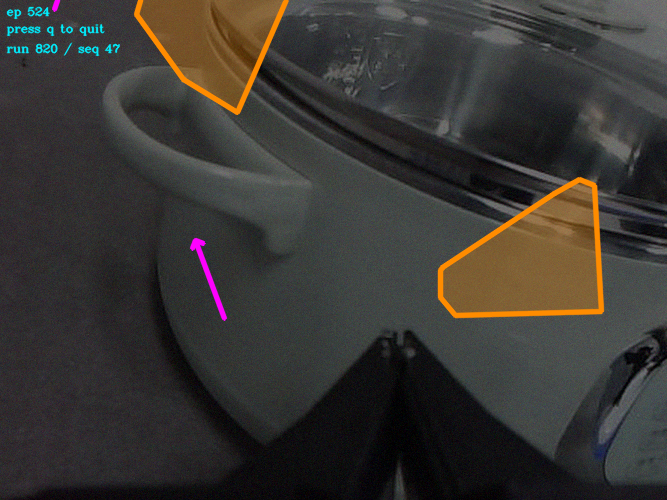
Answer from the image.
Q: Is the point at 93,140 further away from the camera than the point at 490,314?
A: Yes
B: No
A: A: Yes
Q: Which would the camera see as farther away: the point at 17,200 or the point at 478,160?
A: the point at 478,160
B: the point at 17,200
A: B: the point at 17,200
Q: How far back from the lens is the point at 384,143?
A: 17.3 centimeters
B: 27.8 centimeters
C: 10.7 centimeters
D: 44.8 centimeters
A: A: 17.3 centimeters
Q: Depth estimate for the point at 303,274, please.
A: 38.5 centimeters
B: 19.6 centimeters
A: B: 19.6 centimeters
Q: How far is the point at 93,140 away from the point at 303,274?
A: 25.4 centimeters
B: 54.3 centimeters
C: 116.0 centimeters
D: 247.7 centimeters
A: A: 25.4 centimeters
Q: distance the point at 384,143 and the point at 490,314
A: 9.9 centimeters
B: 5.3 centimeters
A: B: 5.3 centimeters
